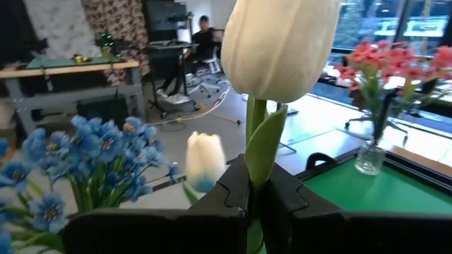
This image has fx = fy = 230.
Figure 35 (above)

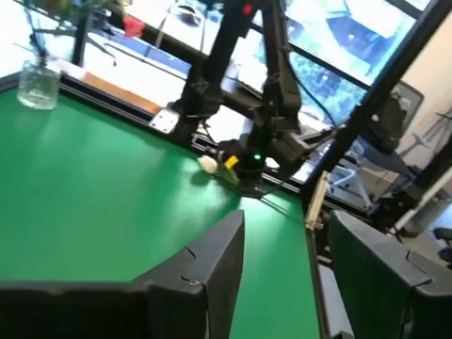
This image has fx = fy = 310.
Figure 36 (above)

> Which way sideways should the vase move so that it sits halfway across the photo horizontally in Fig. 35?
left
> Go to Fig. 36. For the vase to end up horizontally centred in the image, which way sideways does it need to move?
right
